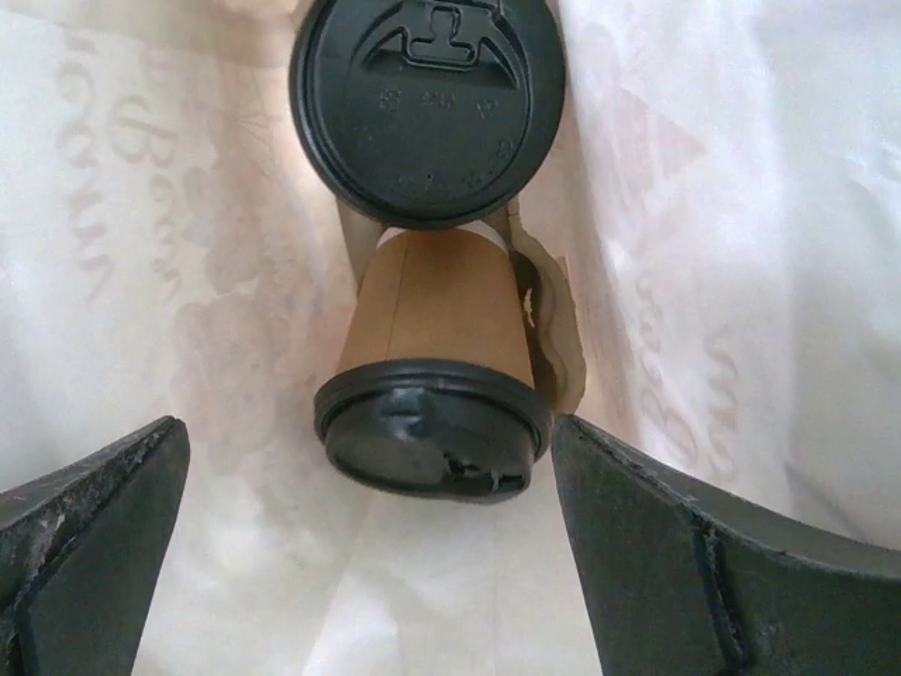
How far ahead of the fingertips, along the approach axis, is the black lid at <383, 80>? (in centimeters) -> 9.8
How far apart sideways are the gripper tips and the black lid at <383, 80>, and in what direction? (in centimeters) Positive means left. -> -0.3
